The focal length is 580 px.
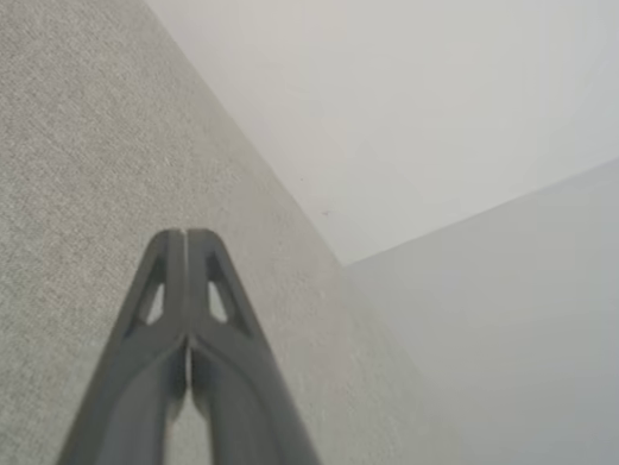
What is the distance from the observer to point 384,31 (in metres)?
0.632

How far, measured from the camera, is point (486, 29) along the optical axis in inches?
24.82

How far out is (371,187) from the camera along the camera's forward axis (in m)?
0.780

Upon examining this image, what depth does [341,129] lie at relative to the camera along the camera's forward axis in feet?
2.360

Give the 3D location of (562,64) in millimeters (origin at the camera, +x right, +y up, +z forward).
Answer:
(265, 180, 657)

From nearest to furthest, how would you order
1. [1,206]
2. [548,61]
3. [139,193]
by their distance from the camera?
[1,206] < [139,193] < [548,61]

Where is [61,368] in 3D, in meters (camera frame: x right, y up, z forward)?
(-0.084, -0.046, 0.193)

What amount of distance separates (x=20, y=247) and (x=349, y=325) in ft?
1.034

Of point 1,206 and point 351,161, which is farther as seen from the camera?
point 351,161

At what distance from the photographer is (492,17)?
0.621 metres

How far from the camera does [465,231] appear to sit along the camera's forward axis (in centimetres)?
81.2

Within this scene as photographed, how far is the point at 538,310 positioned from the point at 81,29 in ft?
2.579

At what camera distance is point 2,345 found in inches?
6.86

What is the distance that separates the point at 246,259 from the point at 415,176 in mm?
465

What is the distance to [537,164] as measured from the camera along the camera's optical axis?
0.748 m

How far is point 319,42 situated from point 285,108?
0.093m

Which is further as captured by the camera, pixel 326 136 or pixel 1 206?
pixel 326 136

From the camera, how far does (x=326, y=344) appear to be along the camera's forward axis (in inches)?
15.86

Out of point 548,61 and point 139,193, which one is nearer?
point 139,193

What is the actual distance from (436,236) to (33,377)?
2.250 feet

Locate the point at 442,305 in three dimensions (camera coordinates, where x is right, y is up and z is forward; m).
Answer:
(0.182, -0.097, 0.899)

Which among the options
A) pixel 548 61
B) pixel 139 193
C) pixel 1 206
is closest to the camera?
pixel 1 206

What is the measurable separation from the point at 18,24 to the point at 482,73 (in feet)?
1.790
